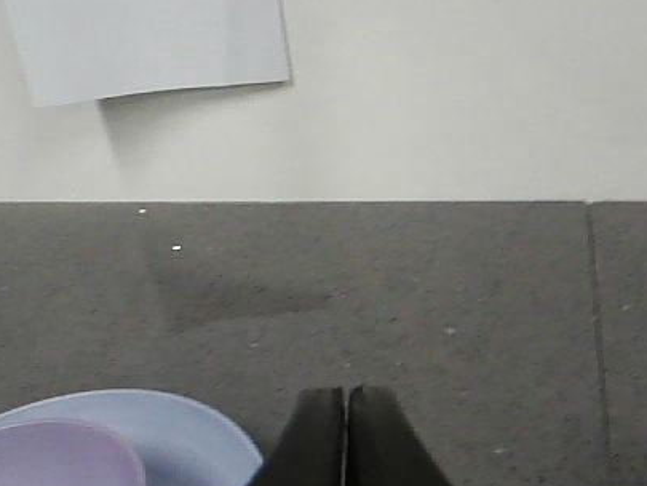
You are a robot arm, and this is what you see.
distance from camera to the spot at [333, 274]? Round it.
Close to 58 cm.
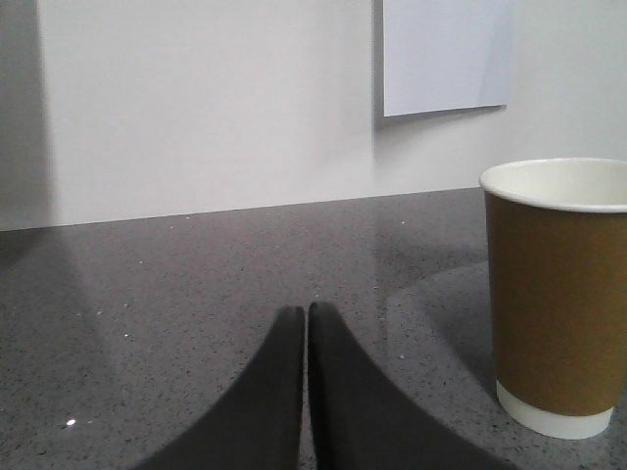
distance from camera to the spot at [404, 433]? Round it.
Close to 7 cm.
